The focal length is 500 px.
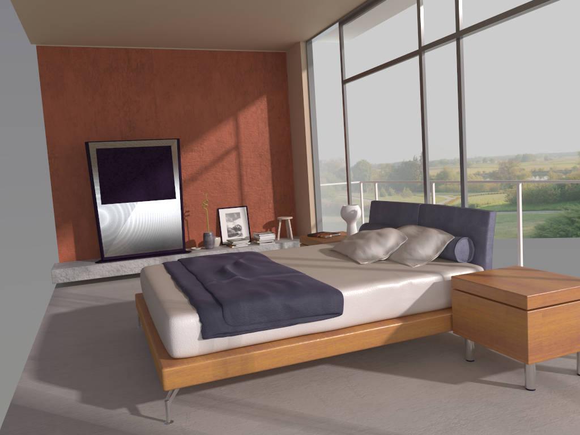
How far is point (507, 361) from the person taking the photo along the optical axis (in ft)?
10.7

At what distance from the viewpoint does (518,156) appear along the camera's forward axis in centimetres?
2191

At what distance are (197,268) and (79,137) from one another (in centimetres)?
382

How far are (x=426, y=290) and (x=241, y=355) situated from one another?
1.32 metres

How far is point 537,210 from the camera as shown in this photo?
2191 centimetres

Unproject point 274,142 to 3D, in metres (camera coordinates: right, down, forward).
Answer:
(-0.23, -1.17, 7.81)

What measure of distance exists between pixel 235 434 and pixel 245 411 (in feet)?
0.80

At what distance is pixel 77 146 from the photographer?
6.80 metres

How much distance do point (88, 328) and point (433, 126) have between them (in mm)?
20779

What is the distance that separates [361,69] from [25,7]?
20.0 m

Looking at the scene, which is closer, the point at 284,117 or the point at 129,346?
the point at 129,346

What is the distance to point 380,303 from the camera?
323 centimetres

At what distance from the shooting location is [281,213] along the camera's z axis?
26.0 feet

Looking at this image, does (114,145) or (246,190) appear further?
(246,190)

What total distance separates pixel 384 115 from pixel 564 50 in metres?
7.78

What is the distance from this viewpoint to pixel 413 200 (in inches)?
926

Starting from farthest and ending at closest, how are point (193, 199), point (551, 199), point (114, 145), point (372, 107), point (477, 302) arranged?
point (372, 107), point (551, 199), point (193, 199), point (114, 145), point (477, 302)

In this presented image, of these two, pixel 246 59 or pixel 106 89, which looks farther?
pixel 246 59

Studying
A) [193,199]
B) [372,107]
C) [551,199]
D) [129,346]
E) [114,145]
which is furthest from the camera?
[372,107]

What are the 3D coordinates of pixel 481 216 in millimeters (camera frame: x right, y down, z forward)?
(1404, -6, 3689)

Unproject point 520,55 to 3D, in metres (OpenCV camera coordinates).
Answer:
(9.86, -6.91, 21.46)

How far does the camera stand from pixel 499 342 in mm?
2945

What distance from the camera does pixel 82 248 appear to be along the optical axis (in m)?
6.91
